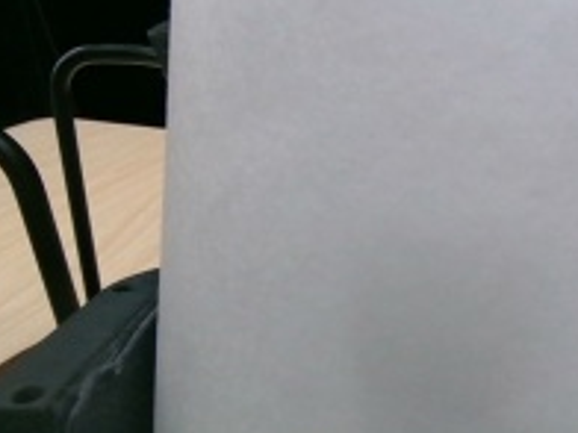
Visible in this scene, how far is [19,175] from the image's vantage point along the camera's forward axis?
0.525ft

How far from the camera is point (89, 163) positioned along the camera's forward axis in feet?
1.758

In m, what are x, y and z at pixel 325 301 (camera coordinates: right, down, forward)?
(0.004, 0.008, 0.059)

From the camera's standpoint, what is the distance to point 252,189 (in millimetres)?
63

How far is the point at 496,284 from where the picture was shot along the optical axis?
0.053 m

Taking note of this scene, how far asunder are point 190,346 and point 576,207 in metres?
0.042

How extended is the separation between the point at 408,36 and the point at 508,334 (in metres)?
0.027

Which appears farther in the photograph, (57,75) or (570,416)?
(57,75)

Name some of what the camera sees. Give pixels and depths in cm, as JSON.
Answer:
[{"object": "white cup wall", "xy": [464, 269], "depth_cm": 5.4}]

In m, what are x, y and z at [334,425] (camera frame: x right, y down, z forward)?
(0.004, 0.020, 0.059)

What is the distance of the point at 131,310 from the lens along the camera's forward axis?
8.7 centimetres

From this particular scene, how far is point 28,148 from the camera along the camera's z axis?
0.580m

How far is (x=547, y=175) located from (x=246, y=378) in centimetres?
3.5

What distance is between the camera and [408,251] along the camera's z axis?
55 millimetres

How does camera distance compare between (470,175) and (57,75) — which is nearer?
(470,175)

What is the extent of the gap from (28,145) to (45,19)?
896 millimetres

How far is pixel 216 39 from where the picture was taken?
66 mm
